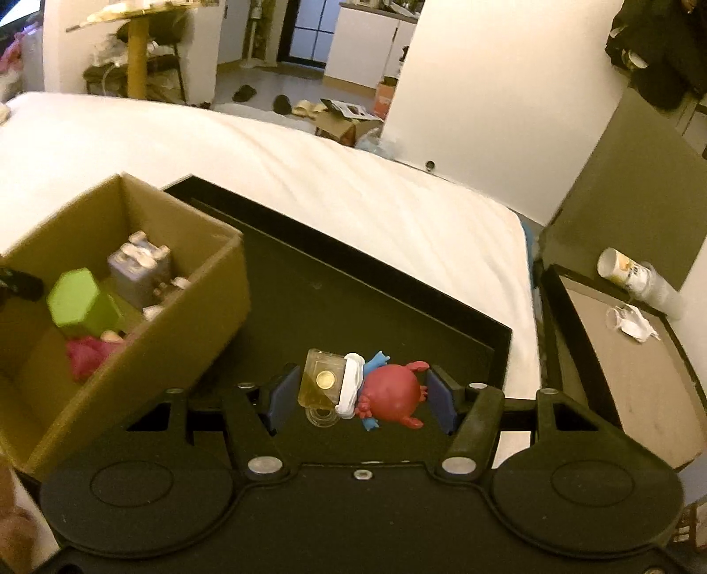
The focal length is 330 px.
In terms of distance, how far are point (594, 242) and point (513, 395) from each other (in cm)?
45.2

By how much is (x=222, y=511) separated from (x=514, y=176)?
1558 millimetres

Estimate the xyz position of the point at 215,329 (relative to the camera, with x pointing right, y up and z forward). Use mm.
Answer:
(-96, -24, 202)

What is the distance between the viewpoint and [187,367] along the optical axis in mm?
182

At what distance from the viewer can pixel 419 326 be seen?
1.003 ft

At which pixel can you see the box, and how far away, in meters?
(203, 305), 0.181 meters

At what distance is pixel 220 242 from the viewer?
0.205 metres

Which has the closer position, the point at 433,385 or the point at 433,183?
the point at 433,385

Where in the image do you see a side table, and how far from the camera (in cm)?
(632, 375), 36.4 cm

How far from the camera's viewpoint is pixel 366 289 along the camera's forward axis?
32.2cm

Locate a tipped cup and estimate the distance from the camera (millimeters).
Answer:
(619, 270), 472 millimeters

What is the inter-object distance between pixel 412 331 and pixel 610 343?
0.352m

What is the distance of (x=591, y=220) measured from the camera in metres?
0.508

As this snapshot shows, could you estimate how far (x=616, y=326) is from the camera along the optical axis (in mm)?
428

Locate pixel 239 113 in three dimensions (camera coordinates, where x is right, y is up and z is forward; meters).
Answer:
(-0.672, 0.988, 1.543)

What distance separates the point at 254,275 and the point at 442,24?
1296mm

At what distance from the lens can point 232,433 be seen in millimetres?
67

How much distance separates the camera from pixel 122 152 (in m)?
0.400

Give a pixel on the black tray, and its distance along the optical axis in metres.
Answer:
[354,283], 0.323 metres

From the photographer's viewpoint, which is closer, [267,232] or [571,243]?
[267,232]

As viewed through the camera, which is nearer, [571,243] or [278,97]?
[571,243]
